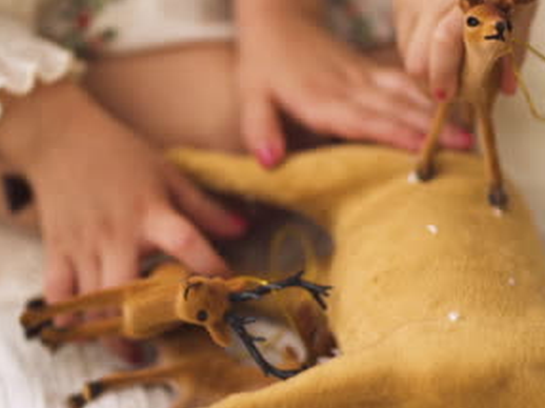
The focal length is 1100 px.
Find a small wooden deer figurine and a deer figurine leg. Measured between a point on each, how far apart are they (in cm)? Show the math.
Small wooden deer figurine: pixel (193, 309), depth ≈ 40.3 cm
Deer figurine leg: pixel (121, 384), depth ≈ 48.4 cm
Offset across the image ≈ 5.5 cm
Depth offset = 48.4 − 40.3 = 8.1 cm
Straight-line distance = √(offset across the image² + depth offset²) = √(5.5² + 8.1²) = 9.8 cm
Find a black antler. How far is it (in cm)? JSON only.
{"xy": [284, 285], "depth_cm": 40.3}
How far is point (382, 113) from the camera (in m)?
0.523
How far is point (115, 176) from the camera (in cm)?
52.9
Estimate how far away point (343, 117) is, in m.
0.532
